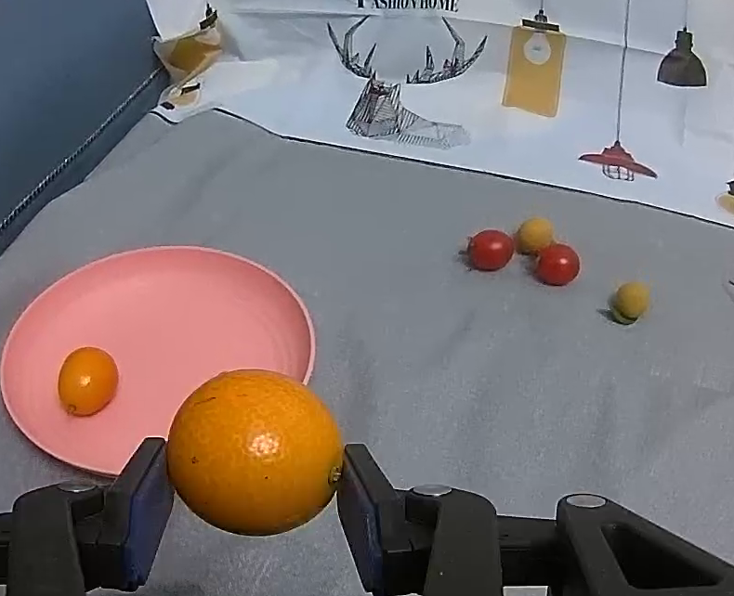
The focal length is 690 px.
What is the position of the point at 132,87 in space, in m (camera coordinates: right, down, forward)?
(-0.238, -0.220, 0.668)

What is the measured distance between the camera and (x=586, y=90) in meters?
0.709

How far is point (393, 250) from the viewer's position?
544 mm

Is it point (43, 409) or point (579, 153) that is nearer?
point (43, 409)

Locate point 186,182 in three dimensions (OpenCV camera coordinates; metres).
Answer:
(-0.157, -0.102, 0.591)

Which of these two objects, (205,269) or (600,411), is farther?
(205,269)

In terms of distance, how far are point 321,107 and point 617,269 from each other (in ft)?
1.149

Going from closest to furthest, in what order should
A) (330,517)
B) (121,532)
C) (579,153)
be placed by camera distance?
1. (121,532)
2. (330,517)
3. (579,153)

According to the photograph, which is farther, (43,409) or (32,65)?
(32,65)

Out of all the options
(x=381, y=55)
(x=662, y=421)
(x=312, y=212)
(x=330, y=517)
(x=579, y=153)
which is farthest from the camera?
(x=381, y=55)

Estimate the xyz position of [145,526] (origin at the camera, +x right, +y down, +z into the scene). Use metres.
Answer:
(-0.034, 0.037, 0.102)

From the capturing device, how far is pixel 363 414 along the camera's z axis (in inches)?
16.41

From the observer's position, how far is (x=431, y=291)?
50.9 centimetres

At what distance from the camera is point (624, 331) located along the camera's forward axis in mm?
482

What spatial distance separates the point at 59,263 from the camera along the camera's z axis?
481mm

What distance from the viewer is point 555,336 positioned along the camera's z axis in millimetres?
477

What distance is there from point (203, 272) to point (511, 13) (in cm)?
45.5

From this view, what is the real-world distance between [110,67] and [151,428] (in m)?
0.399

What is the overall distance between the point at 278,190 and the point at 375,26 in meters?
0.272

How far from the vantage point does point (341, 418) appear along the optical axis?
41.2 centimetres

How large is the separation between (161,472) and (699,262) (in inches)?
20.98

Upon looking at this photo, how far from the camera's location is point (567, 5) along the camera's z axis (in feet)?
2.260

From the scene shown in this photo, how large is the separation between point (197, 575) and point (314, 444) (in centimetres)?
24.1
